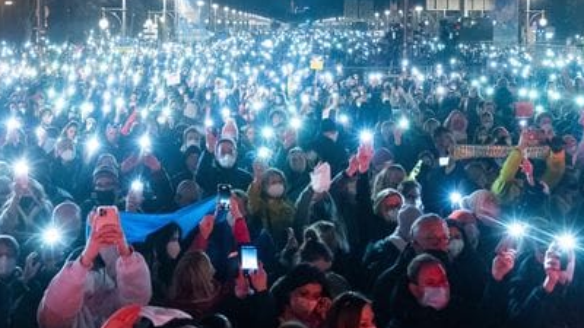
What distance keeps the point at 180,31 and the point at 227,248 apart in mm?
60886

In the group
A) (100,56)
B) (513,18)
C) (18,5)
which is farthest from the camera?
(18,5)

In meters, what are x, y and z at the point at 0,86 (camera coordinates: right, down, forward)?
(-7.62, -2.03, 24.81)

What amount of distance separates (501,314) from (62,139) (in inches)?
302

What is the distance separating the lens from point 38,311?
569 centimetres

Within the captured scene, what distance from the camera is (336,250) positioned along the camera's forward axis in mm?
8227

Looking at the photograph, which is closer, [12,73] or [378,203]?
[378,203]

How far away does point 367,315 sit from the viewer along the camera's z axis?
508 cm

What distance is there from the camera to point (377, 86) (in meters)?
23.1

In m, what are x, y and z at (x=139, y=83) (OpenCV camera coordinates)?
(-3.83, -2.02, 24.05)

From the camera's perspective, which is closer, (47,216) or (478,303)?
(478,303)

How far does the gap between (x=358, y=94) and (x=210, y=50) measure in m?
28.1

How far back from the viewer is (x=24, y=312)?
5855 millimetres

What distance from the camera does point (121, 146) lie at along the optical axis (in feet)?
45.6

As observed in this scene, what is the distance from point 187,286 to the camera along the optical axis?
6480 millimetres

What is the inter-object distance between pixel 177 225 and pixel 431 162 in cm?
457

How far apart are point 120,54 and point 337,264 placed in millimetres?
30418

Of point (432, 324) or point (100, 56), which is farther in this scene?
point (100, 56)

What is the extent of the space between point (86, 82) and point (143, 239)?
16.8 metres

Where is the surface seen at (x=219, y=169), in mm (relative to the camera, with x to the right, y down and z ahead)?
(-889, 71, 11800)

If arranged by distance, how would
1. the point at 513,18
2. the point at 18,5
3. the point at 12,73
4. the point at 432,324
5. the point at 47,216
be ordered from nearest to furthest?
1. the point at 432,324
2. the point at 47,216
3. the point at 12,73
4. the point at 513,18
5. the point at 18,5

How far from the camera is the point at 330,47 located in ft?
171

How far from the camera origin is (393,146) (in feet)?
45.1
